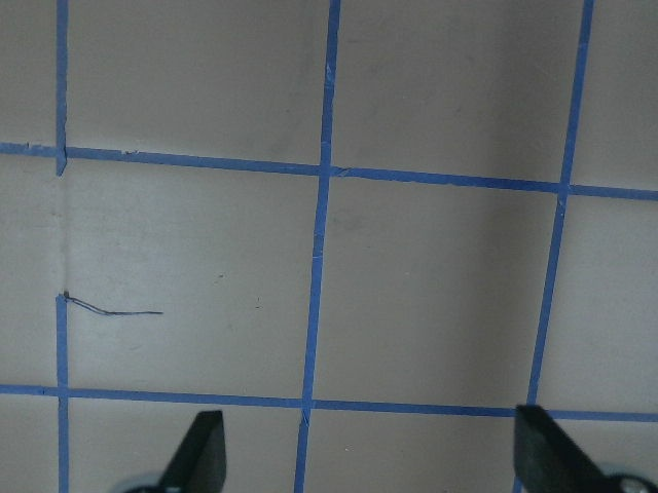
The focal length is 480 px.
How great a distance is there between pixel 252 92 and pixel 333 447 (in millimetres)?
372

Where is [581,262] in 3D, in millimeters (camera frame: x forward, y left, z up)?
(492, -258, -16)

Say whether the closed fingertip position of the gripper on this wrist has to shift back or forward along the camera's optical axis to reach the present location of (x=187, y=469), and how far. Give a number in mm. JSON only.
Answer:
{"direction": "back", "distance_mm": 48}

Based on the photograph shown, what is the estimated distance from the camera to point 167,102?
0.445 meters

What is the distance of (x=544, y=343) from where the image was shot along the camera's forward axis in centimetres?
50.4

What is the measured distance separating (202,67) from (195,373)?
0.300 m

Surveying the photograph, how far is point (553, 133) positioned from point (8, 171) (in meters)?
0.523

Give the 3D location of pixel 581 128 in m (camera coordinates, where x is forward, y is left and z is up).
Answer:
(0.470, -0.246, 0.116)

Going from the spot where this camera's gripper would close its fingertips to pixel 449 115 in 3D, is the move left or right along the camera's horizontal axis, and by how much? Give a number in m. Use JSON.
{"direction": "right", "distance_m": 0.103}

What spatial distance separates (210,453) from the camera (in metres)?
0.129

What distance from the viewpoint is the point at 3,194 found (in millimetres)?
451

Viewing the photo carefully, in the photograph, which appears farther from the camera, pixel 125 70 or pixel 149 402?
pixel 149 402

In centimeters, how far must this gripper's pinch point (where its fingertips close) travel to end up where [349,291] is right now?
32.4

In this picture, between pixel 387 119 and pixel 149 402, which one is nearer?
pixel 387 119

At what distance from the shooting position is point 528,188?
477 millimetres

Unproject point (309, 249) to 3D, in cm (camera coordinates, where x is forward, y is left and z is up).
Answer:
(47.5, 2.1, -0.3)

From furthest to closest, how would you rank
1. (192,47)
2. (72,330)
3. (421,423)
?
(421,423) > (72,330) > (192,47)

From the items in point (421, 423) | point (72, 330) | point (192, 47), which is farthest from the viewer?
point (421, 423)

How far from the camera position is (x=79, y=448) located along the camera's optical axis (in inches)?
19.53

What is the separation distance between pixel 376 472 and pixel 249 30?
0.469 meters

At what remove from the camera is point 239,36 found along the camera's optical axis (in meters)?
0.439

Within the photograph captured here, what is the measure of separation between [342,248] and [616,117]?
0.299 m

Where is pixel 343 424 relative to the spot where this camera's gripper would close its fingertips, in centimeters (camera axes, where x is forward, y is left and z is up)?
(34.7, -0.2, -13.2)

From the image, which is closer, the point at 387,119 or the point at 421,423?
the point at 387,119

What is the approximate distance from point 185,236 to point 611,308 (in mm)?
444

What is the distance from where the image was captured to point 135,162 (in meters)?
0.452

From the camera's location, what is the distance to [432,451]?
1.698 ft
